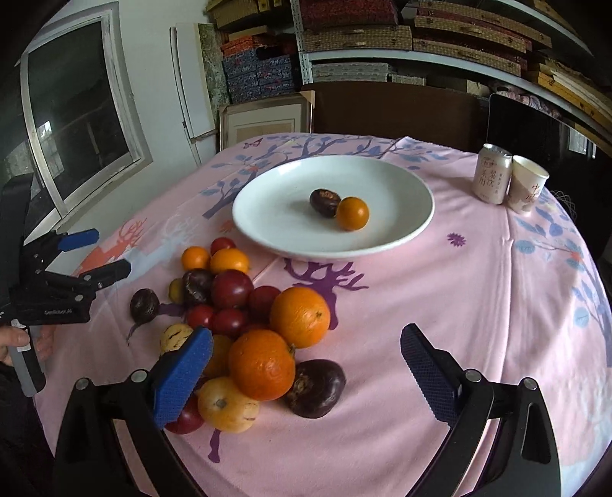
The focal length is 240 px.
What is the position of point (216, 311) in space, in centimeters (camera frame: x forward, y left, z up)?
(19.2, 8.0, -4.5)

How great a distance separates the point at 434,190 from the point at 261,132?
113.7cm

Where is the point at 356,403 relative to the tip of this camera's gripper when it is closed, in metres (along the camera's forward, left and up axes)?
(0.010, -0.033, -0.063)

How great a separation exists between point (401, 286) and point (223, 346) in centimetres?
16.1

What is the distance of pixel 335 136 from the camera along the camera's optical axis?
0.539 meters

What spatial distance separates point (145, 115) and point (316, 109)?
933 millimetres

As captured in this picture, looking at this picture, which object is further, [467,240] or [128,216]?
[128,216]

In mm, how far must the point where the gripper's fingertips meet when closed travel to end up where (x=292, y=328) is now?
30

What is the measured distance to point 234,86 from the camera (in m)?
1.171

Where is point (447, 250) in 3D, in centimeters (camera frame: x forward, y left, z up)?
(23.1, -15.7, 1.2)

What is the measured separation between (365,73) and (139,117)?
1181 millimetres

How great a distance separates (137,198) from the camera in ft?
3.301

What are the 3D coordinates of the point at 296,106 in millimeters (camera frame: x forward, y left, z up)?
(1017, 59, 788)

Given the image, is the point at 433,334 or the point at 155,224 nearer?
the point at 433,334

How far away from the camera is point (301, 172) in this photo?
36.4cm

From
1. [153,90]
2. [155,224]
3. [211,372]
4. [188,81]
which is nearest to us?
[211,372]

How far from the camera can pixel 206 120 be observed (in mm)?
1204

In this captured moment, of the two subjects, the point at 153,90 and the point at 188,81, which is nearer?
the point at 153,90

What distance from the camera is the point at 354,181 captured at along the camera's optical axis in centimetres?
34.5

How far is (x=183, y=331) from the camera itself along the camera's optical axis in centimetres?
16.4

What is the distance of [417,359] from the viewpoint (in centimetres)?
8.7

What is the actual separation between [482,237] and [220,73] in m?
1.678

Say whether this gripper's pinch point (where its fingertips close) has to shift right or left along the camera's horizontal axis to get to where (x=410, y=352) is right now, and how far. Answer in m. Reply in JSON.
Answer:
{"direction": "right", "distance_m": 0.045}

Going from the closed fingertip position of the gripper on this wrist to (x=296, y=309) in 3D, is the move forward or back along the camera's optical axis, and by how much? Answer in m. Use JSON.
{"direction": "forward", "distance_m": 0.031}

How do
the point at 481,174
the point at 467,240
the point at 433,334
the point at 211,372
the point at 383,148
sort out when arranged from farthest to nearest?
the point at 383,148 → the point at 481,174 → the point at 467,240 → the point at 433,334 → the point at 211,372

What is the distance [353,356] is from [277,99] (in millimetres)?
1292

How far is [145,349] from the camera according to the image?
0.601ft
